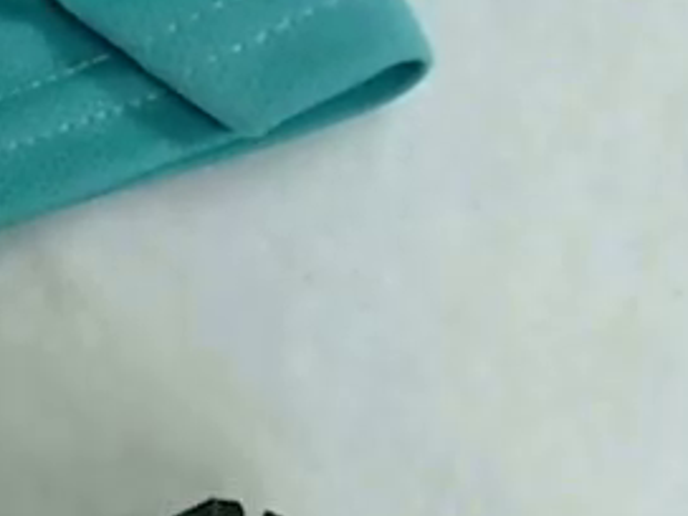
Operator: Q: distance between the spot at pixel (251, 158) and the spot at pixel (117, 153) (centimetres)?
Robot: It comes to 2.1 cm.
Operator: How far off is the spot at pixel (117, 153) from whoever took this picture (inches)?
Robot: It's roughly 6.3 in from the lens.
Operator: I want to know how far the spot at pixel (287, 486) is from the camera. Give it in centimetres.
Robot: Close to 16.3 cm.
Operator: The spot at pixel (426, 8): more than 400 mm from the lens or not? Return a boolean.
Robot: False
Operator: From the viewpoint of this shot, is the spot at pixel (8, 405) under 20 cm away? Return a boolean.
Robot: True
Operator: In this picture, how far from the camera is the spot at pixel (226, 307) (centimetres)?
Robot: 16.6 cm from the camera.
